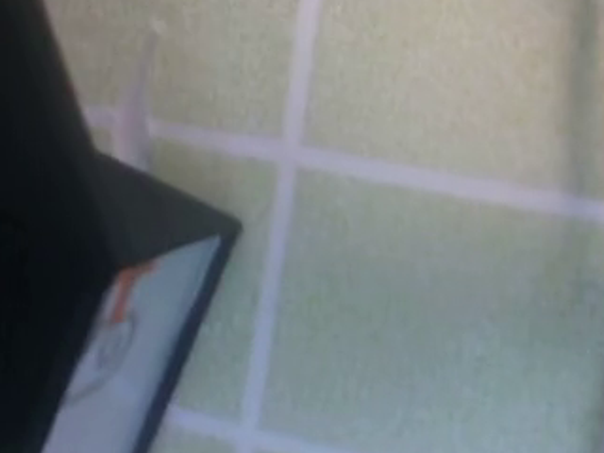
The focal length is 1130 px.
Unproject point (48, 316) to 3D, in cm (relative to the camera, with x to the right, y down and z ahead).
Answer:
(-2.7, 1.0, 12.4)

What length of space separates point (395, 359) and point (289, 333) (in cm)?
1.5

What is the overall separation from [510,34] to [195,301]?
0.053m

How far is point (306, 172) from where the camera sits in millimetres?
151

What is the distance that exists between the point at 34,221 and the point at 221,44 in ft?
0.140

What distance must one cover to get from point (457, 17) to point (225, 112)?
0.033 meters

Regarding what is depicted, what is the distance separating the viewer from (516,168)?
14.4 cm

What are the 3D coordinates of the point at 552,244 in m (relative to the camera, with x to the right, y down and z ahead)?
(0.032, 0.002, 0.144)

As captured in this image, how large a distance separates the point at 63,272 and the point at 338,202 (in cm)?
4.2

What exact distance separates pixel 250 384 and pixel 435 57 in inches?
2.02

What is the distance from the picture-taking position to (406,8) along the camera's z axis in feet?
0.476

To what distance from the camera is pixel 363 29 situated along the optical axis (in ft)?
0.482

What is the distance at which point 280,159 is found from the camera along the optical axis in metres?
0.152

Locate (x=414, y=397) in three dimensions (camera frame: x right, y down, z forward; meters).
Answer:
(0.015, 0.023, 0.151)

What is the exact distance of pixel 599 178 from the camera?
14.1cm

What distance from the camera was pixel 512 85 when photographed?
0.143 m

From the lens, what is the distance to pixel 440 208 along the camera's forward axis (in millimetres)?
147

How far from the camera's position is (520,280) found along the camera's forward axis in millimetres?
145
